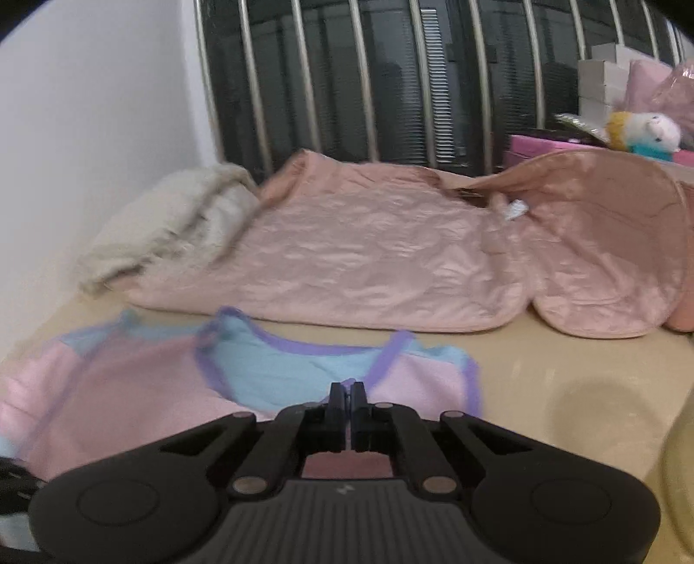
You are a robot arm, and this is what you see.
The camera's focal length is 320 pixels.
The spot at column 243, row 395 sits 20 centimeters from the camera.
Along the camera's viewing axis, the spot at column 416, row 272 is 32 centimeters out.
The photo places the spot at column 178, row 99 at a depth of 68 centimeters.
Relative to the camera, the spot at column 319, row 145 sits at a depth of 69 centimeters.
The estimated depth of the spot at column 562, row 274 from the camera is 27 centimeters.
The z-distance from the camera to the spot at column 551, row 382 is 18 centimeters.
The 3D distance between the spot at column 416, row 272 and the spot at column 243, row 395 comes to 20 centimeters.
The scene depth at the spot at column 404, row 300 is 28 centimeters.
